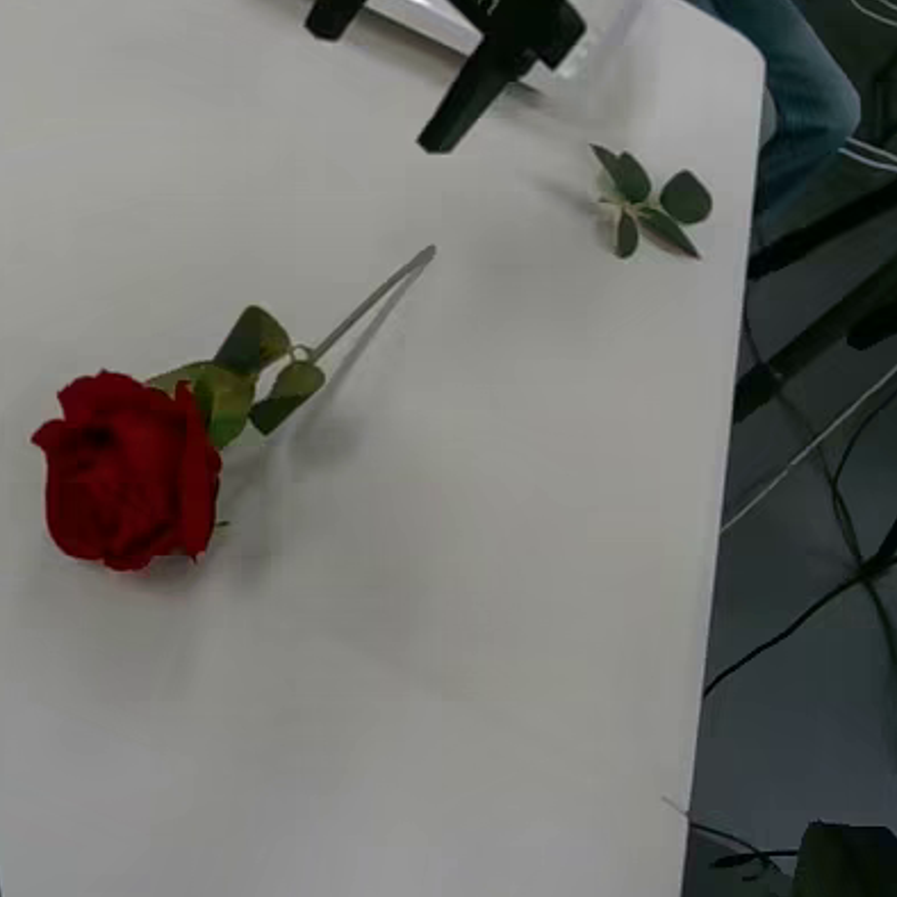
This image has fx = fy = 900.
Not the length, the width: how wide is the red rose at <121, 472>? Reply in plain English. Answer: 6.9 centimetres
